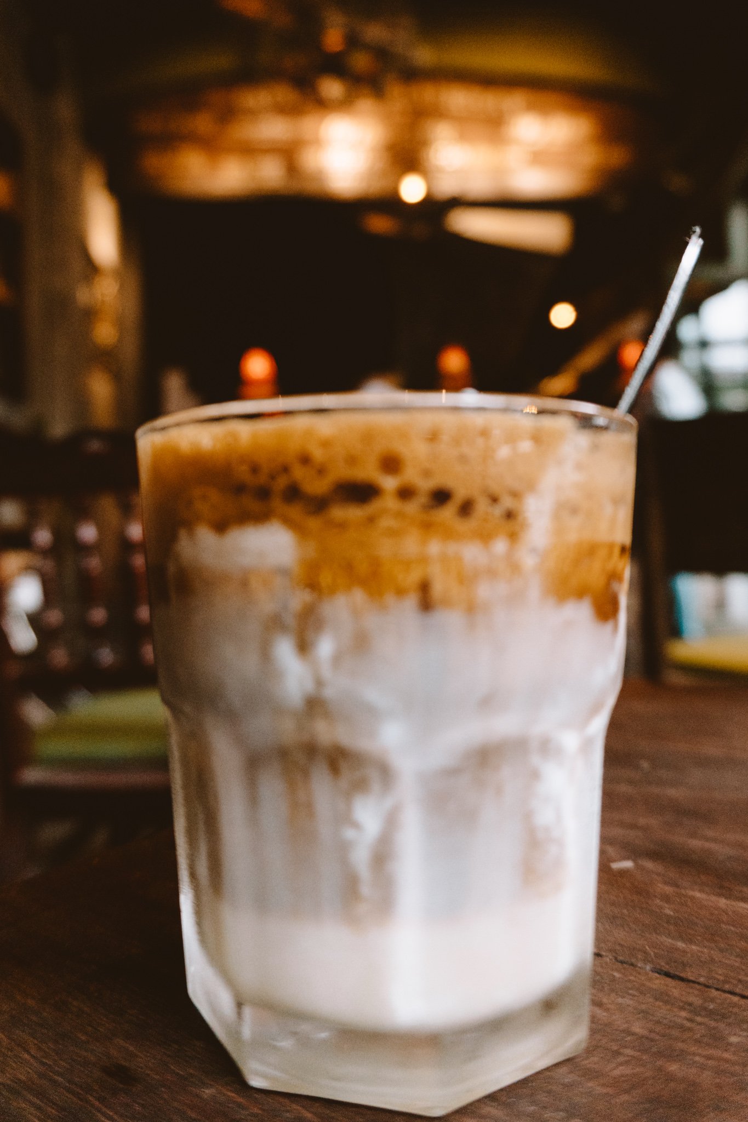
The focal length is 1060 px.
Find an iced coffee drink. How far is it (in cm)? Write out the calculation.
Location: (392, 731)
Edge pixels: (386, 400), (392, 1106)
Span in the image = √((392 − 386)² + (1106 − 400)²) = 706 px
Real span ≈ 12.6 cm
Depth = focal length × real span / span in the image = 1060 × 12.6 / 706 = 18.9 cm
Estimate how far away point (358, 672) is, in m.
0.184
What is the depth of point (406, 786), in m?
0.190
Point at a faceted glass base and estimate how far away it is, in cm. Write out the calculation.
Location: (390, 1054)
Edge pixels: (215, 1034), (579, 1050)
Span in the image = √((579 − 215)² + (1050 − 1034)²) = 364 px
Real span ≈ 6.4 cm
Depth = focal length × real span / span in the image = 1060 × 6.4 / 364 = 18.6 cm
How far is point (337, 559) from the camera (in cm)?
18.3
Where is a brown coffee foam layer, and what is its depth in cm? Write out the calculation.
Location: (405, 501)
Edge pixels: (142, 480), (631, 517)
Span in the image = √((631 − 142)² + (517 − 480)²) = 490 px
Real span ≈ 8.5 cm
Depth = focal length × real span / span in the image = 1060 × 8.5 / 490 = 18.4 cm
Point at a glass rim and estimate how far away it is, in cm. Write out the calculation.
Location: (392, 403)
Edge pixels: (136, 430), (627, 413)
Span in the image = √((627 − 136)² + (430 − 413)²) = 491 px
Real span ≈ 8.4 cm
Depth = focal length × real span / span in the image = 1060 × 8.4 / 491 = 18.1 cm
